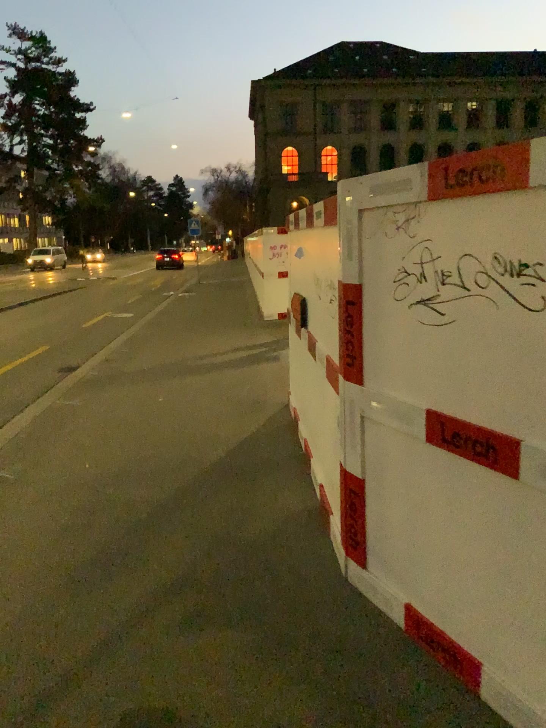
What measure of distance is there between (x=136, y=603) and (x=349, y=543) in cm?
117

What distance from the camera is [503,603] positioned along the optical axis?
89.7 inches

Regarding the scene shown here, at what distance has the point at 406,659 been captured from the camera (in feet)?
8.82

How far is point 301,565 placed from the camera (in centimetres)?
348

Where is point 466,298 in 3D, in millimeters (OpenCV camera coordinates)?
(736, -217, 2283)

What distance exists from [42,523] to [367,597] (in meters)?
2.28

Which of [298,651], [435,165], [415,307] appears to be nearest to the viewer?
[435,165]

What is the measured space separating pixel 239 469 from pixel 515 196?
349cm

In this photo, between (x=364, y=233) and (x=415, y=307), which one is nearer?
(x=415, y=307)

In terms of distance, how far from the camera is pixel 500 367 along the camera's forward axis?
2.17m

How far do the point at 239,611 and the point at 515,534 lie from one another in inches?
59.7

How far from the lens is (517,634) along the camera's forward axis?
2.23 meters

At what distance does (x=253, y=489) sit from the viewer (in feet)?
15.0

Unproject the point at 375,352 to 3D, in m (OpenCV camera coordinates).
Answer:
(0.49, -0.02, 2.88)

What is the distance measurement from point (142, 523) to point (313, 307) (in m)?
1.85

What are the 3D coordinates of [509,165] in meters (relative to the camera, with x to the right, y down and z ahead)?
(0.79, -0.64, 2.01)

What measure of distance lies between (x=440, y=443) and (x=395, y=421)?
0.33 metres

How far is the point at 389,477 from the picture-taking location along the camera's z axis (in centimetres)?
290

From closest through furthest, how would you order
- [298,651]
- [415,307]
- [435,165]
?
[435,165], [415,307], [298,651]

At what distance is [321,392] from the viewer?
4.07 metres

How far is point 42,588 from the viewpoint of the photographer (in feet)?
11.0

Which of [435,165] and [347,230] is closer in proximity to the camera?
[435,165]
